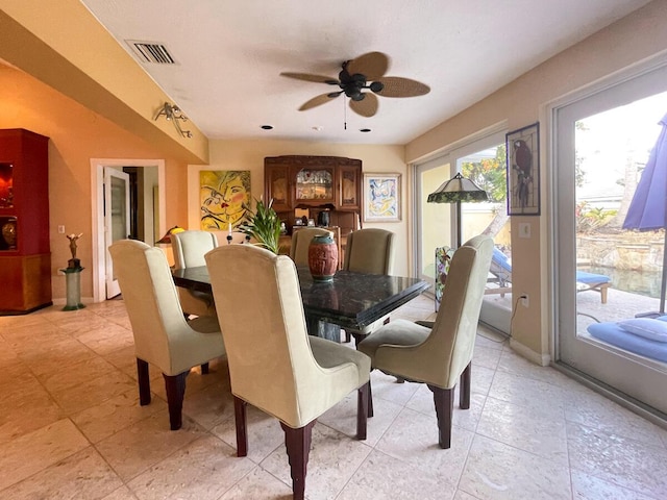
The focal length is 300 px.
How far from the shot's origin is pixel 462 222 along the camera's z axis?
3.63 m

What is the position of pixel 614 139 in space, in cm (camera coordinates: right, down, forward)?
(185, -73, 197)

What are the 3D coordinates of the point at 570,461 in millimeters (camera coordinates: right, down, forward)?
(1095, 980, 1382)

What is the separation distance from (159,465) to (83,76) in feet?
7.36

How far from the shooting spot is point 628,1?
1670 mm

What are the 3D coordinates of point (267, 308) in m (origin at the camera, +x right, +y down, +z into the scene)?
(-0.23, 0.21, 1.06)

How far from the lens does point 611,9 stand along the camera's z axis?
173cm

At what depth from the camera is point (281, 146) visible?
467 centimetres

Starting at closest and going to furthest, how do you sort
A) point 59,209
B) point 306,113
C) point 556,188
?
point 556,188 < point 306,113 < point 59,209

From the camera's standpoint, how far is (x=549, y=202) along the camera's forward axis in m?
2.32

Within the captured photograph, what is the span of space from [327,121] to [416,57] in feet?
5.35

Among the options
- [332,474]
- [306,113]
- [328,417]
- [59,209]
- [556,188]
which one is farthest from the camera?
[59,209]

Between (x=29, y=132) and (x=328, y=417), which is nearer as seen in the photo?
(x=328, y=417)

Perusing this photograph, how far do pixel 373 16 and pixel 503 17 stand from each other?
787 millimetres

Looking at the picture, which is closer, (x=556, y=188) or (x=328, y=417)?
(x=328, y=417)

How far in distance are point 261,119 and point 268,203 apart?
1.20 m

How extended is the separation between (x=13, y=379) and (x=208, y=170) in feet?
10.7

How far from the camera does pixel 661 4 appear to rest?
1625 mm

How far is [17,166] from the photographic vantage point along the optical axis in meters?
3.74

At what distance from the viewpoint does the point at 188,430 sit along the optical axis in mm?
1630

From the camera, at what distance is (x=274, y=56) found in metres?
2.24

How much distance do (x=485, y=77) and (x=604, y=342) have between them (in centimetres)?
224
